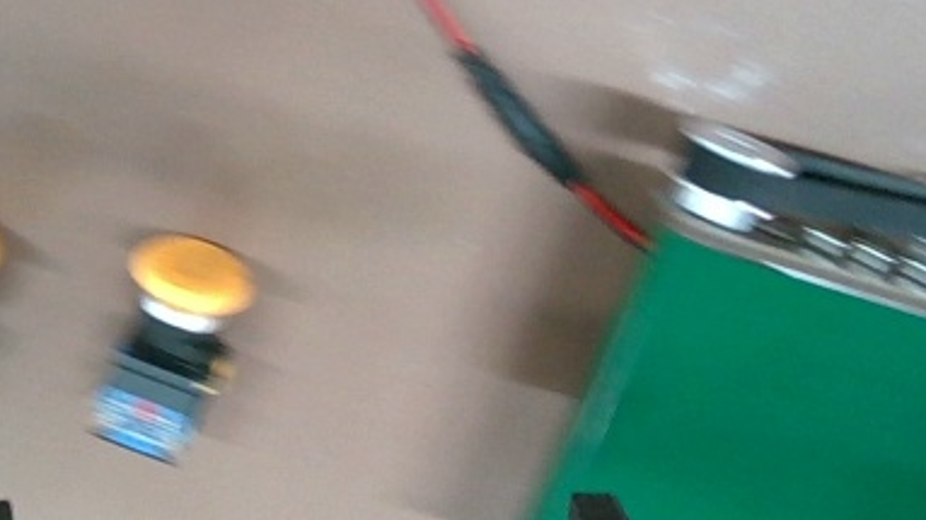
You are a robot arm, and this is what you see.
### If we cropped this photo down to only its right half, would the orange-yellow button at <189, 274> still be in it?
No.

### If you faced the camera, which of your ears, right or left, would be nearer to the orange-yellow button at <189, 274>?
Right.

